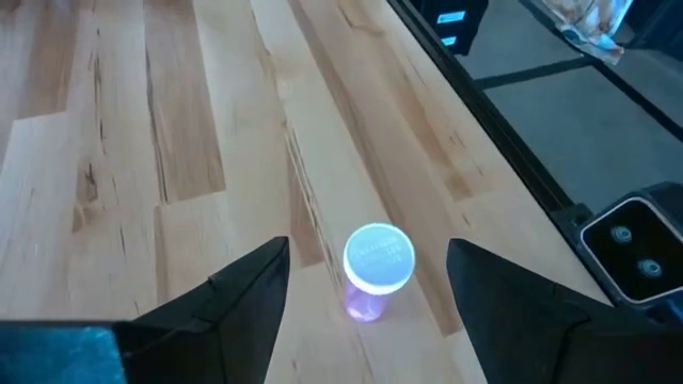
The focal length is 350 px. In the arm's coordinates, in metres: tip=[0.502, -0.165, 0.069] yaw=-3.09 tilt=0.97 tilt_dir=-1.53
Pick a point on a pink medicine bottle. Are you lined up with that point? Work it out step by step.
Pink medicine bottle: at (378, 267)
Going straight down, the gripper lands at: (371, 279)
Offset right in the picture ≈ 0.003 m
Offset up in the picture ≈ 0.004 m
Picture right, in the arm's axes = (cos(yaw), sin(yaw)) = (cos(-3.09), sin(-3.09)) = (-0.999, -0.052)
Picture up, in the arm's axes = (-sin(yaw), cos(yaw)) = (0.052, -0.999)
Move = offset right × picture right + offset up × picture up = 0.003 × (-0.999, -0.052) + 0.004 × (0.052, -0.999) = (-0.003, -0.004) m
Target = tip + move = (0.502, -0.165) + (-0.003, -0.004) = (0.499, -0.169) m
Length of the move = √((-0.003)² + (-0.004)²) = 0.005 m
Lined up (within 0.02 m)? 0.005 < 0.02, so yes
